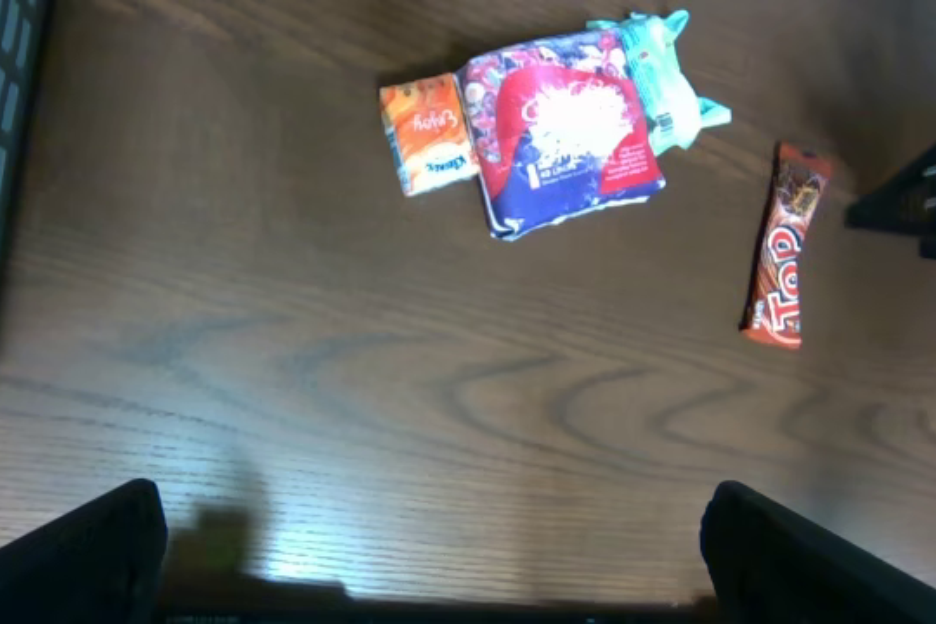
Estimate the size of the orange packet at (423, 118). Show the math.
Actual span ~ 7.4 cm
Opposite edges: (414, 81), (441, 185)
Span in pixels = sqrt((441 - 414)**2 + (185 - 81)**2) = 107 px
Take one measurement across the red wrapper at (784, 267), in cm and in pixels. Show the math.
Actual span ~ 18.5 cm
Opposite edges: (769, 344), (808, 152)
Span in pixels = sqrt((808 - 769)**2 + (344 - 152)**2) = 196 px
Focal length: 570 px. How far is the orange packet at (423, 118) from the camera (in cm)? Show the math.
Distance = focal length * actual span / span in pixels = 570 * 7.4 / 107 = 39.4 cm
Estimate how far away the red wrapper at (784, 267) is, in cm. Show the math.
Distance = focal length * actual span / span in pixels = 570 * 18.5 / 196 = 53.8 cm
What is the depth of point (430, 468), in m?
0.426
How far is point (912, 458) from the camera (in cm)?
55.7
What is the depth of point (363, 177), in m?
0.410
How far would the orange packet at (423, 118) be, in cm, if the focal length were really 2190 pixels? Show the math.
Distance = focal length * actual span / span in pixels = 2190 * 7.4 / 107 = 151.5 cm
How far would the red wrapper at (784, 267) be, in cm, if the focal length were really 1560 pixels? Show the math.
Distance = focal length * actual span / span in pixels = 1560 * 18.5 / 196 = 147.2 cm
